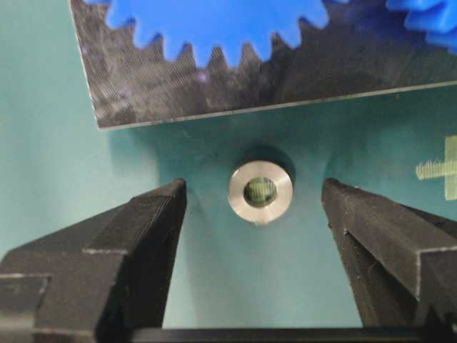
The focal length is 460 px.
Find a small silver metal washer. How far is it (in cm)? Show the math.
Pixel: (260, 192)
Endpoints: (230, 181), (290, 202)
Apparent span = √((290 − 230)² + (202 − 181)²) = 64 px
Real span ≈ 2.3 cm
Distance = focal length × real span ÷ apparent span = 460 × 2.3 ÷ 64 = 16.5 cm
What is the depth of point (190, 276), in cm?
18.3
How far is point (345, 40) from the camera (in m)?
0.129
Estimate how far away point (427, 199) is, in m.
0.172
